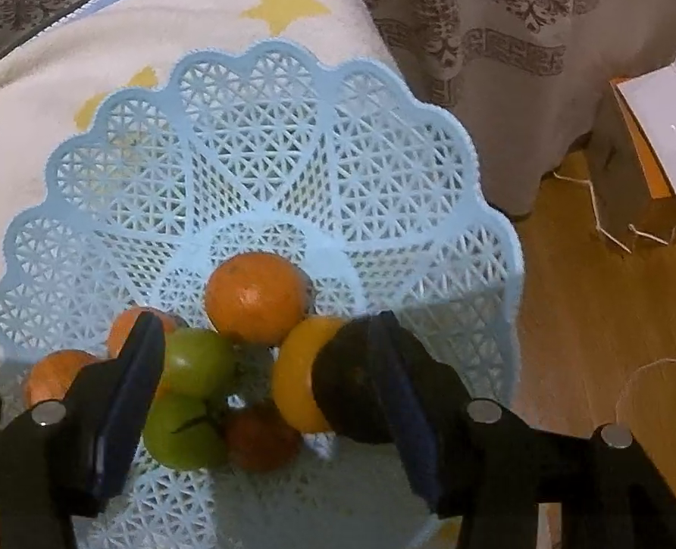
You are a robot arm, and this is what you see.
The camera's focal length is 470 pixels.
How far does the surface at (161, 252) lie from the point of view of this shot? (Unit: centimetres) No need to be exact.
Around 22 cm.
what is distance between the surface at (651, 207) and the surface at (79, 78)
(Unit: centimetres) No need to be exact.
Around 79 cm.
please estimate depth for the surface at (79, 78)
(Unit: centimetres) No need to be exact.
Around 27 cm.
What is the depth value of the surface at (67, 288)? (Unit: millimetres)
Around 196 mm.
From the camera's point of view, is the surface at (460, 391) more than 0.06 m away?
Yes.
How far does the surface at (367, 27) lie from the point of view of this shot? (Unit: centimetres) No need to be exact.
Around 24 cm.
